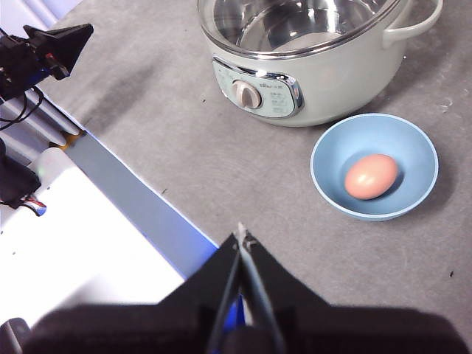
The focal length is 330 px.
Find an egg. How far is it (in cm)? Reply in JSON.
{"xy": [370, 175], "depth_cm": 35.0}
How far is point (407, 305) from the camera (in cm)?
31.8
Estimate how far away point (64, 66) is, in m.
0.436
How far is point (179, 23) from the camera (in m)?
0.625
